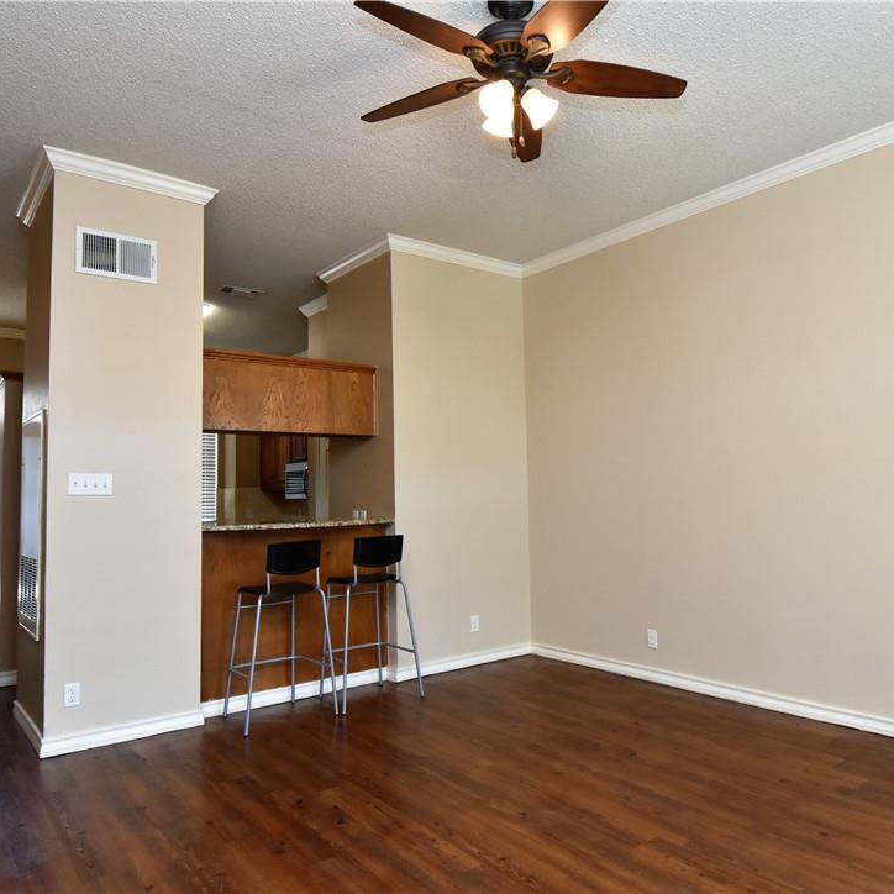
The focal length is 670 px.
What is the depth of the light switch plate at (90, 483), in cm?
353.8
